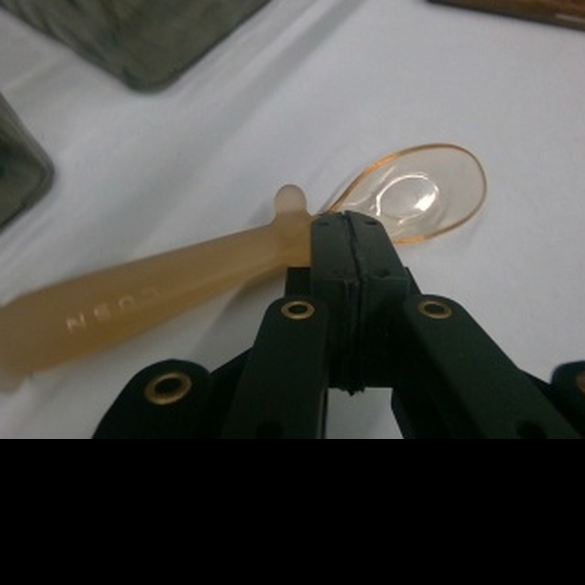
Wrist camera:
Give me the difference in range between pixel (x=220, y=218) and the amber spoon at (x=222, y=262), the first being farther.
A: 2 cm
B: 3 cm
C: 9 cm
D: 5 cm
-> B
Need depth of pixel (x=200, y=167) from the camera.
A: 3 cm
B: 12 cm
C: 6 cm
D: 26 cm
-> B
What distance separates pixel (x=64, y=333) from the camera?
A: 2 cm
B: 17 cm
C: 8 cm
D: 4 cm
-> C
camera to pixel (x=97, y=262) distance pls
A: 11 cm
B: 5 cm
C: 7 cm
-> A
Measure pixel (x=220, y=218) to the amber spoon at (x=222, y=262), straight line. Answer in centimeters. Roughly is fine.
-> 3 cm.
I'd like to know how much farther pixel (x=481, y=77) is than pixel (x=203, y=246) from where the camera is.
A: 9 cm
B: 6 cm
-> B
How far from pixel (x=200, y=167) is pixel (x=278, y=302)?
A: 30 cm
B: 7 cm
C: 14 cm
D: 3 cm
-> B
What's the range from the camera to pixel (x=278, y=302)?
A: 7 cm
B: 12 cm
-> A
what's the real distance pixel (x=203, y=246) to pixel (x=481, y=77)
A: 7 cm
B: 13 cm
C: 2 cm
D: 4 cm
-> B
